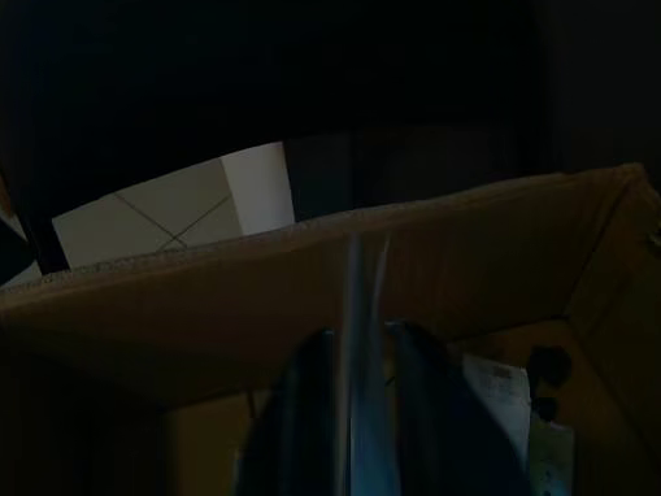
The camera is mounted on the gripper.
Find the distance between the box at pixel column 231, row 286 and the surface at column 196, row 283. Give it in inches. Approx. 0.7 inches.
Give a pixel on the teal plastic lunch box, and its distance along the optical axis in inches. I don't see any teal plastic lunch box in this image.
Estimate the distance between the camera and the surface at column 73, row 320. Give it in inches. Approx. 11.0 inches.
